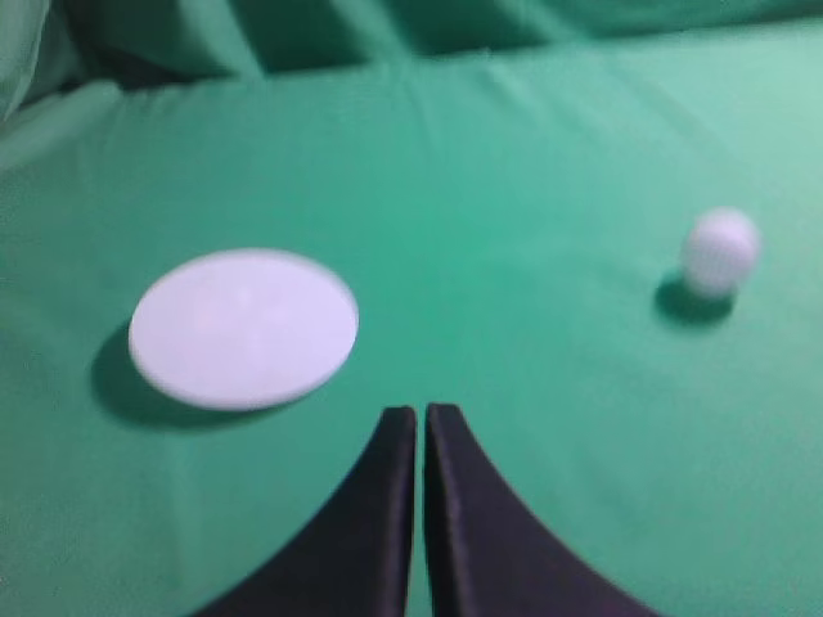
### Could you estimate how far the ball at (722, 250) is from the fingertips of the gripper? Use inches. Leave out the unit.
11.6

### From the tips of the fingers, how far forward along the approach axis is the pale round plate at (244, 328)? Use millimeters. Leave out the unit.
211

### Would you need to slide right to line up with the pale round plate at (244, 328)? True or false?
False.

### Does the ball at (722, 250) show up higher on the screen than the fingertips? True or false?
True.

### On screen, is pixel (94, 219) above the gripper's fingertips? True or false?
True.

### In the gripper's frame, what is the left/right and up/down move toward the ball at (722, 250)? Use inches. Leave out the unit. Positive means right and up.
(6.6, -1.4)

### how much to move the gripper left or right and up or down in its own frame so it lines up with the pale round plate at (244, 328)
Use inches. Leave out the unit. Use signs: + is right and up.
(-3.7, -2.8)

